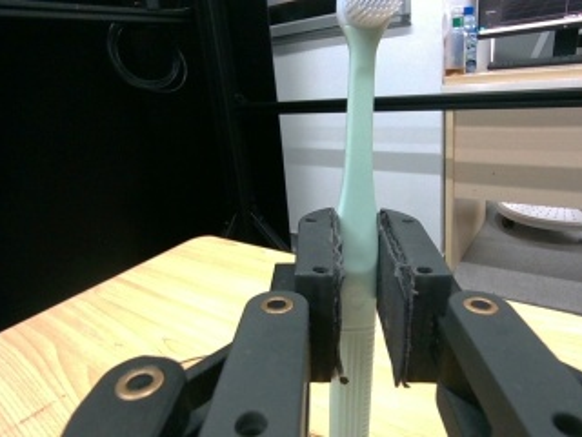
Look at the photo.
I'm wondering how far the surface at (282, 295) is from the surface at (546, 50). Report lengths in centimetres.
roughly 191.2 centimetres
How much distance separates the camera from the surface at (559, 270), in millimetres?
roughly 1415 millimetres
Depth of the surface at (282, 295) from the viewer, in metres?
roughly 0.074 metres
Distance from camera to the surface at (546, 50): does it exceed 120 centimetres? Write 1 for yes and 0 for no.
1
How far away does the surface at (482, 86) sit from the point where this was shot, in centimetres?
roughly 116.7 centimetres
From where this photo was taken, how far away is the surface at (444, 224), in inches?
roughly 56.1 inches
